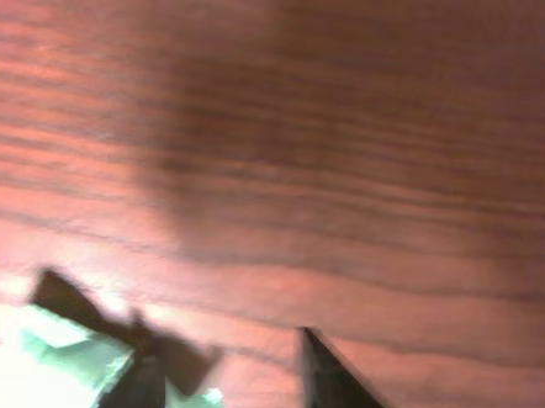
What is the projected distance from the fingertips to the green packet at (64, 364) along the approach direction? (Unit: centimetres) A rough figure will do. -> 4 centimetres
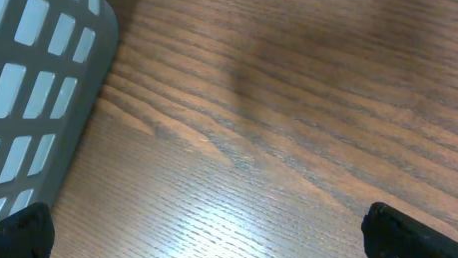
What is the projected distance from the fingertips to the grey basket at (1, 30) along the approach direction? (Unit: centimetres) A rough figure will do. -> 5 centimetres
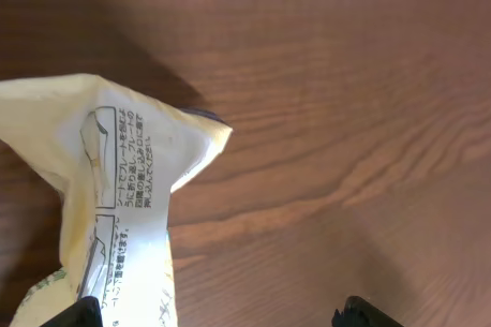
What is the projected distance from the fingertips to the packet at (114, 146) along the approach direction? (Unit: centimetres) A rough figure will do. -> 4 centimetres
